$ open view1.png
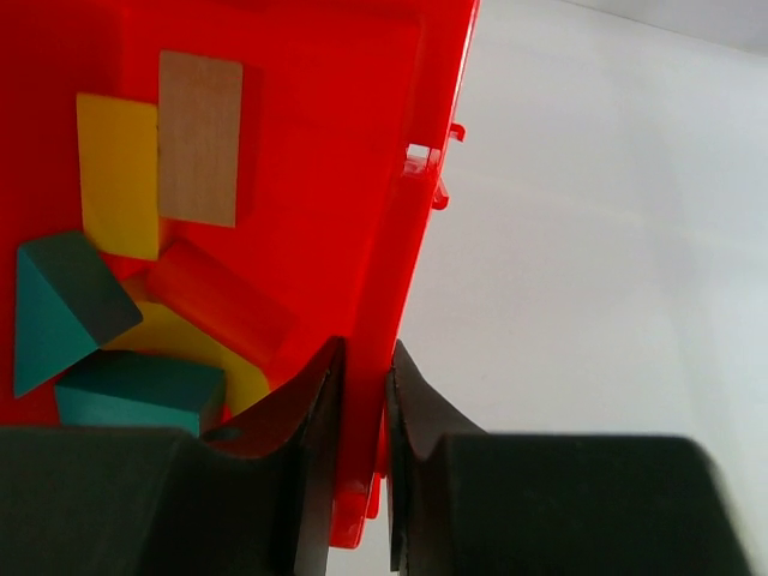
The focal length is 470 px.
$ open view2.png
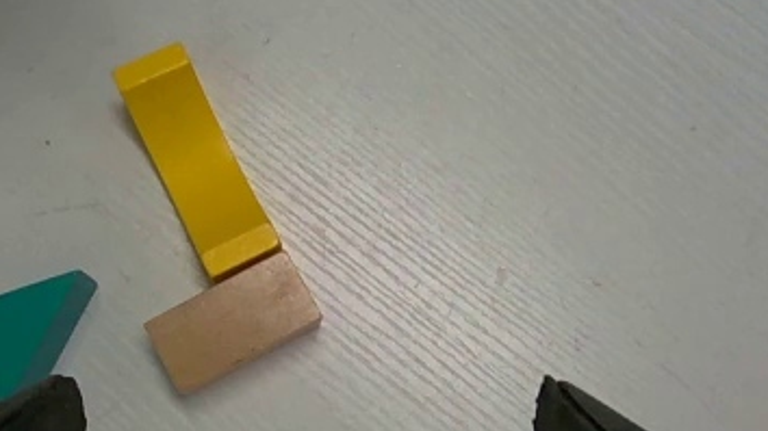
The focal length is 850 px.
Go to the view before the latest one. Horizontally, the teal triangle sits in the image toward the left.
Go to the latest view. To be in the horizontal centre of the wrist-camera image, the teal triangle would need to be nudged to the right.
